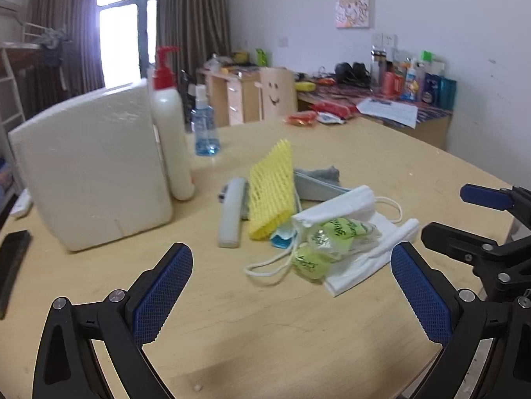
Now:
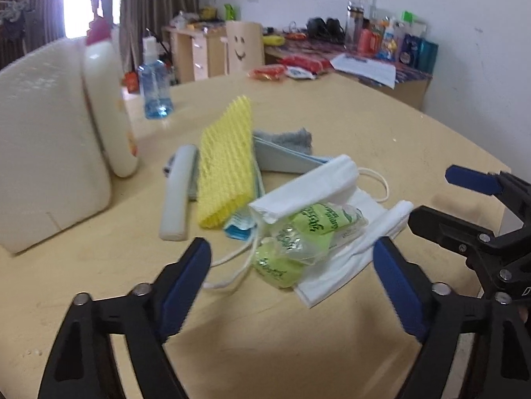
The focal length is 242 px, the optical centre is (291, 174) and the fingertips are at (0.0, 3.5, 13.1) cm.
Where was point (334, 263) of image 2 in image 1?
[355, 264]
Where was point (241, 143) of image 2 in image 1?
[285, 175]
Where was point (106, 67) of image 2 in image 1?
[174, 110]
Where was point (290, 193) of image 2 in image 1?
[321, 210]
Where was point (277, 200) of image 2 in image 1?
[312, 214]
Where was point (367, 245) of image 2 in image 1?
[380, 251]
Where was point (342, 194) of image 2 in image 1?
[363, 215]
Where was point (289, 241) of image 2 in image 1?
[320, 240]
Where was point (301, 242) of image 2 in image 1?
[329, 241]
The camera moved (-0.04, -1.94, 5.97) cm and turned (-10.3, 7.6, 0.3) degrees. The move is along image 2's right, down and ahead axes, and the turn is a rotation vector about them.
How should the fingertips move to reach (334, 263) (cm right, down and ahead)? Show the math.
Match in image 1: (355, 264)
Lens distortion: too large to triangulate
Estimated depth ≈ 15.8 cm
Right of the camera ≈ 3.0 cm
Down from the camera ≈ 6.2 cm
Offset = (right, down, depth) − fingertips = (3.0, 6.2, 15.8) − (0.0, 3.5, 13.1) = (3.0, 2.7, 2.7) cm
Is that point where the fingertips would close? no
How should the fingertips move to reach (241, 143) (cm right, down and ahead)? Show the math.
Match in image 1: (285, 175)
Lens distortion: small
Without the rotation = (285, 175) rotated by (10.3, -7.6, -0.3) degrees = (252, 131)
Parallax in y = 131 − 143 = -12 px
Pixels from centre = 131 − 174 = -43 px
Depth = (focal length × move down − pixels from centre × move ahead) ÷ parallax = (242 × (-1.94) − (-43) × 5.97) ÷ (-12) = (-469.48 − (-256.71)) ÷ (-12) = -212.77 ÷ (-12) = 17.7 cm
Right of the camera = (x − centre x) × depth ÷ focal length = (241 − 291) × 17.7 ÷ 242 = -3.7 cm
Down from the camera = (y − centre y) × depth ÷ focal length = (143 − 174) × 17.7 ÷ 242 = -2.3 cm
Offset = (right, down, depth) − fingertips = (-3.7, -2.3, 17.7) − (0.0, 3.5, 13.1) = (-3.7, -5.8, 4.6) cm
Is that point where the fingertips would close? no
